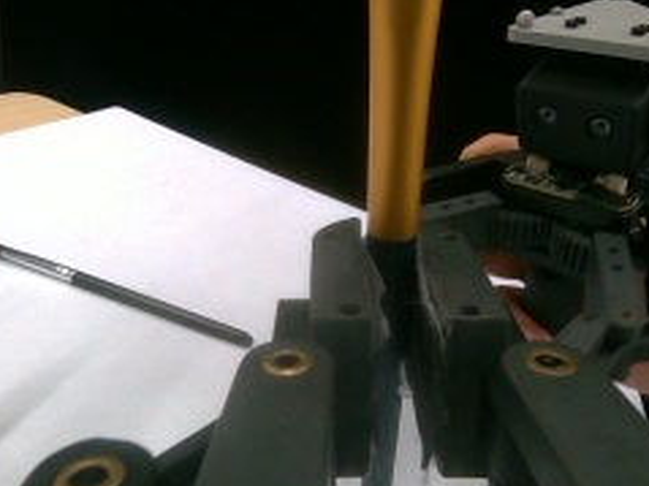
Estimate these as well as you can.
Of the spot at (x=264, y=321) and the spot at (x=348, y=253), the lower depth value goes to the spot at (x=348, y=253).
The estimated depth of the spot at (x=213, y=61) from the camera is 114.7 cm.
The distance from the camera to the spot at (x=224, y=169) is 51.8 cm.
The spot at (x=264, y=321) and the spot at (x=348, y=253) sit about 25.6 cm from each other.
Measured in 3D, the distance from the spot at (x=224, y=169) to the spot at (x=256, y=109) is 66.5 cm.
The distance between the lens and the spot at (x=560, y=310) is 23.6 cm.
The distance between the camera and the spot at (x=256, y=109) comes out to 115.2 cm.
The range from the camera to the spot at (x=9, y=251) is 31.7 cm.
